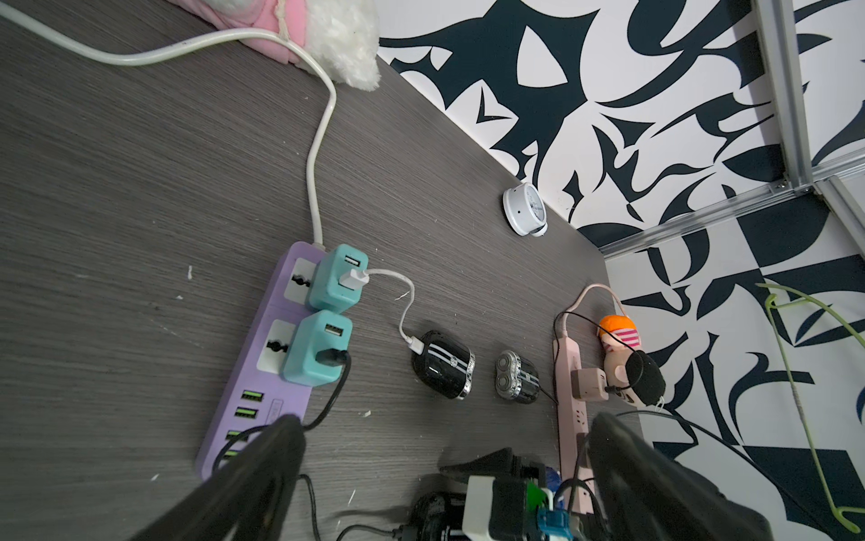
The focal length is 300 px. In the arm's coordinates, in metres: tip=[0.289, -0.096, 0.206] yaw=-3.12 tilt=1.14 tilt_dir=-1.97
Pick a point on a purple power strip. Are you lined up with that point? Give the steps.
Purple power strip: at (284, 309)
Spot straight below the gripper: (264, 437)
Error right in the picture ≈ -0.015 m (measured in the arm's xy plane; from this camera angle, the point appears right of the landing spot)
Error up in the picture ≈ 0.079 m
Picture right, in the arm's axes = (cos(yaw), sin(yaw)) = (cos(-3.12), sin(-3.12)) = (-1.000, -0.022)
Picture up, in the arm's axes = (-sin(yaw), cos(yaw)) = (0.022, -1.000)
Move = error right × picture right + error up × picture up = -0.015 × (-1.000, -0.022) + 0.079 × (0.022, -1.000) = (0.017, -0.079) m
Target = tip + move = (0.289, -0.096) + (0.017, -0.079) = (0.306, -0.175) m
Distance to move = √(0.017² + (-0.079)²) = 0.081 m
Lined up (within 0.02 m)? 0.081 ≥ 0.02, so no
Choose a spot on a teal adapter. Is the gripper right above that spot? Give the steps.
Teal adapter: at (331, 297)
Spot straight below the gripper: (264, 437)
Error right in the picture ≈ 0.003 m
Error up in the picture ≈ 0.080 m
Picture right, in the arm's axes = (cos(yaw), sin(yaw)) = (cos(-3.12), sin(-3.12)) = (-1.000, -0.022)
Picture up, in the arm's axes = (-sin(yaw), cos(yaw)) = (0.022, -1.000)
Move = error right × picture right + error up × picture up = 0.003 × (-1.000, -0.022) + 0.080 × (0.022, -1.000) = (-0.001, -0.080) m
Target = tip + move = (0.289, -0.096) + (-0.001, -0.080) = (0.288, -0.176) m
Distance to move = √((-0.001)² + (-0.080)²) = 0.080 m
Lined up (within 0.02 m)? 0.080 ≥ 0.02, so no
